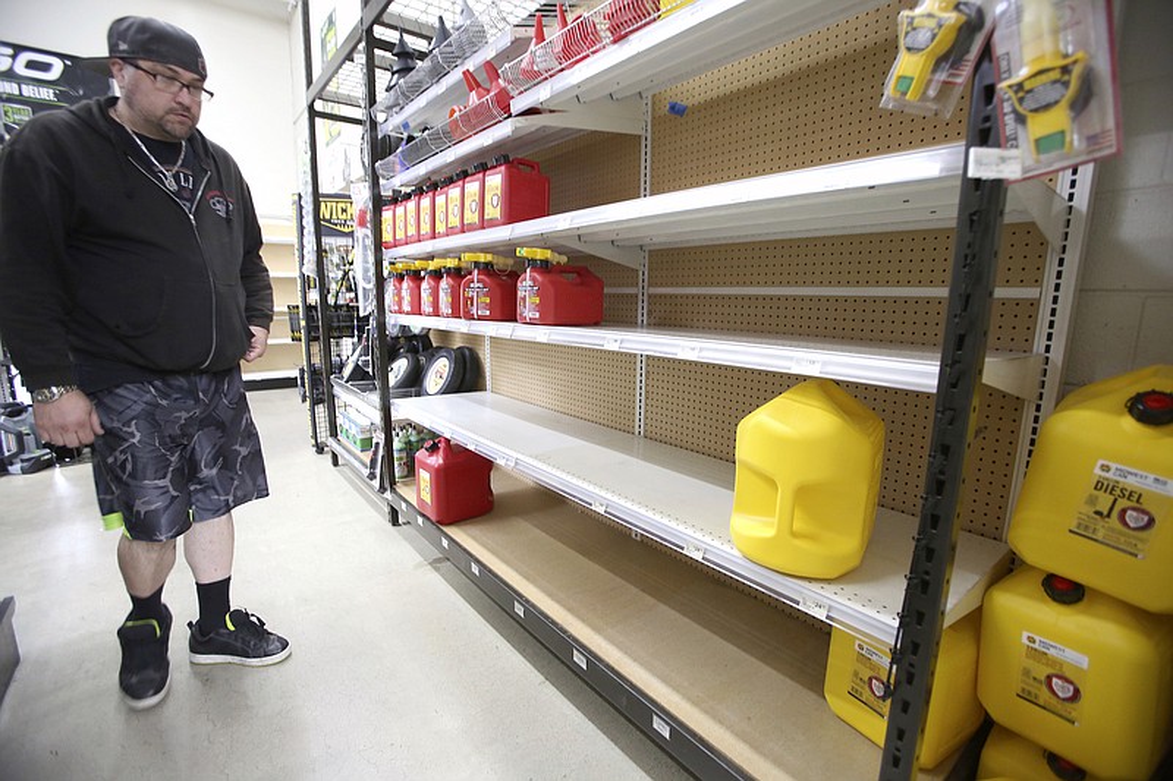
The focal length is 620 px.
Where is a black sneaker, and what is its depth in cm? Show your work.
Location: (238, 642)
Endpoints: (188, 641), (288, 643)
Size in the image = √((288 - 188)² + (643 - 641)²) = 100 px
True size ≈ 24.7 cm
Distance = focal length × true size / size in the image = 620 × 24.7 / 100 = 153.1 cm
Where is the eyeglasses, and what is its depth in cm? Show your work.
Location: (173, 84)
Endpoints: (122, 60), (210, 98)
Size in the image = √((210 - 122)² + (98 - 60)²) = 96 px
True size ≈ 20.0 cm
Distance = focal length × true size / size in the image = 620 × 20.0 / 96 = 129.2 cm
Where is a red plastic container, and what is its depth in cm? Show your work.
Location: (452, 482)
Endpoints: (423, 447), (480, 515)
Size in the image = √((480 - 423)² + (515 - 447)²) = 89 px
True size ≈ 27.0 cm
Distance = focal length × true size / size in the image = 620 × 27.0 / 89 = 188.1 cm
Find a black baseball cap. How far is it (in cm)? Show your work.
Location: (150, 46)
Endpoints: (106, 40), (203, 53)
Size in the image = √((203 - 106)² + (53 - 40)²) = 98 px
True size ≈ 19.7 cm
Distance = focal length × true size / size in the image = 620 × 19.7 / 98 = 124.6 cm
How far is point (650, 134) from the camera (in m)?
1.606
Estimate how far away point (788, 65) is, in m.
1.295
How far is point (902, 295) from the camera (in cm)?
118.4
